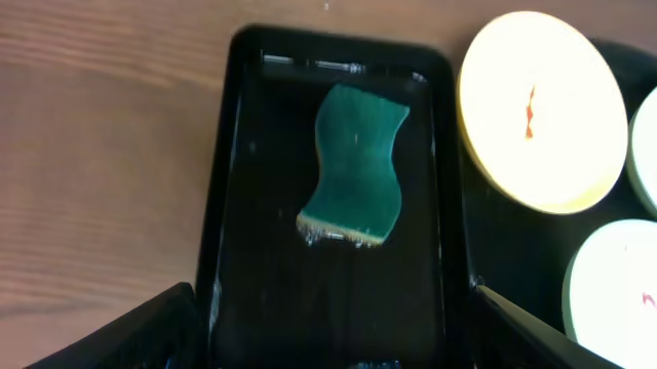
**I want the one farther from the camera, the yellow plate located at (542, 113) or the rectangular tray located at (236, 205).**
The yellow plate

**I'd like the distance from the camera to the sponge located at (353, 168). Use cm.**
Roughly 25.7 centimetres

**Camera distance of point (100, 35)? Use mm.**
Roughly 289 millimetres

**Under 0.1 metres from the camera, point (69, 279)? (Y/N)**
N

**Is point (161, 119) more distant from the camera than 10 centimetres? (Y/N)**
Y

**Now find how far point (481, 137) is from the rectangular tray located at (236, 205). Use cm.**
Roughly 21.6 centimetres

